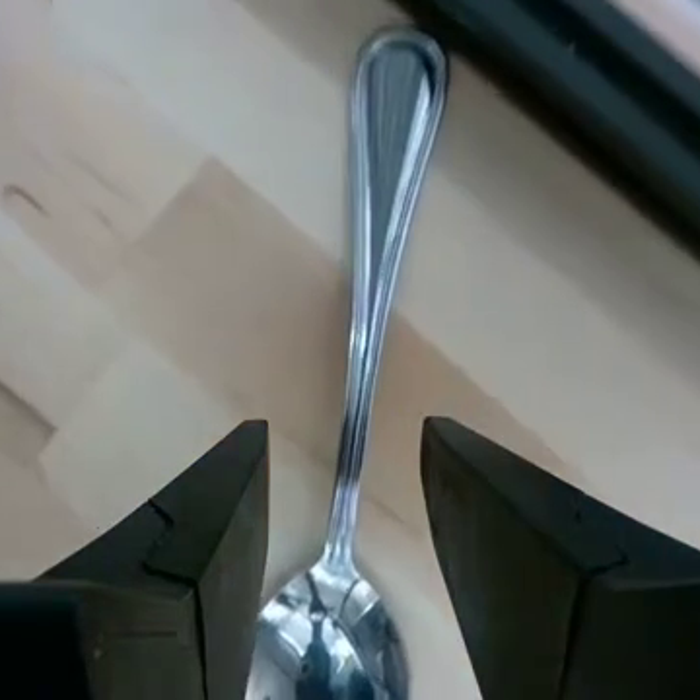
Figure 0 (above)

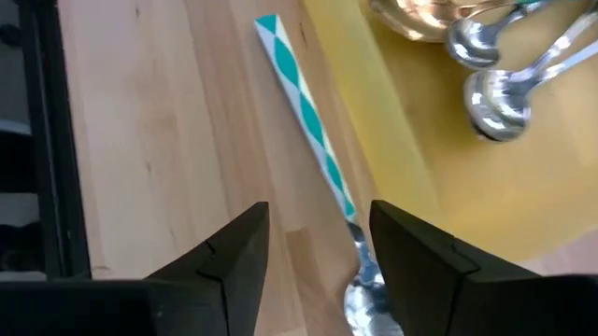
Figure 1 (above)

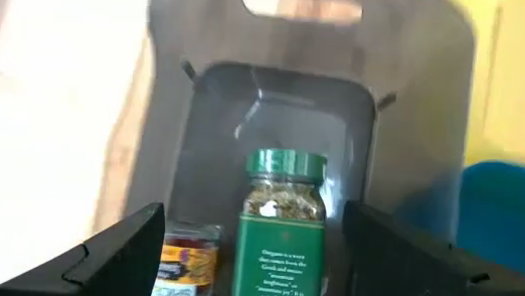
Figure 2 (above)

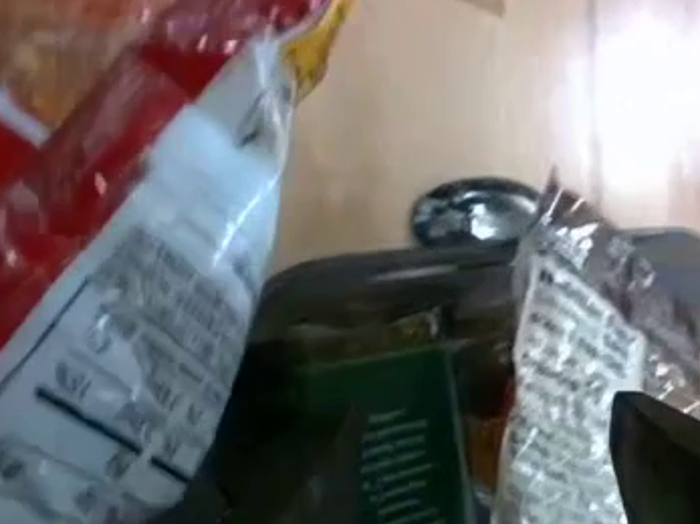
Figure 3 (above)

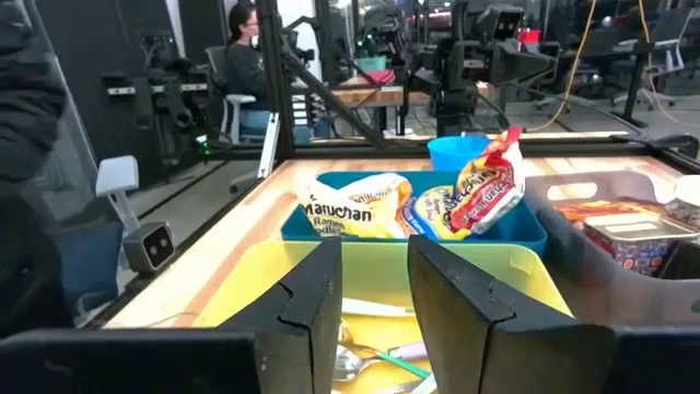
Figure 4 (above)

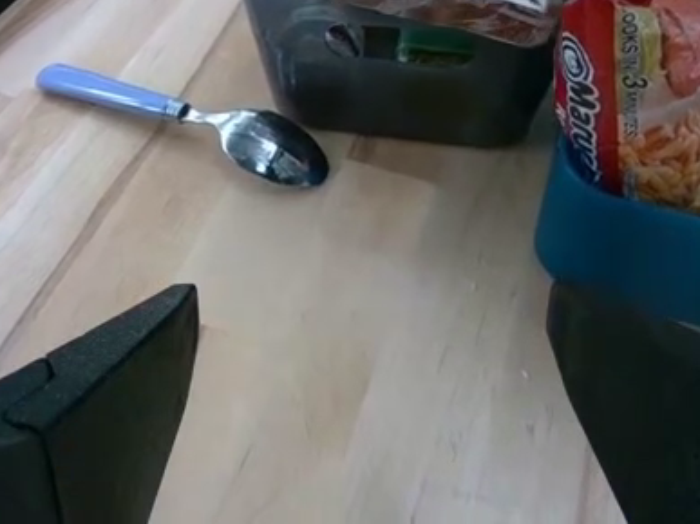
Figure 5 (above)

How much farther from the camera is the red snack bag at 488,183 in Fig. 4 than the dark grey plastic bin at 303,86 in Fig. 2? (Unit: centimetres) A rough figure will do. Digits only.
17

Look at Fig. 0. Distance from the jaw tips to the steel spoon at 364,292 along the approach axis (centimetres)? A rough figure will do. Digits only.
4

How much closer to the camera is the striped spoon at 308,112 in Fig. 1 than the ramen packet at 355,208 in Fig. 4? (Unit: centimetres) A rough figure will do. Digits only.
19

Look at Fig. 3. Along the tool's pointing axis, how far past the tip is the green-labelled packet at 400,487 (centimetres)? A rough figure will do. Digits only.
3

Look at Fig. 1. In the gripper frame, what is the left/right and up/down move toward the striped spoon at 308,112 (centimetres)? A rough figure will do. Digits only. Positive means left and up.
[+0, +3]

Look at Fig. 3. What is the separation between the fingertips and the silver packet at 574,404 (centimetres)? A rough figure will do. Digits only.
2

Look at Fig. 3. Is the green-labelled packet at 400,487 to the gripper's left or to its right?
left

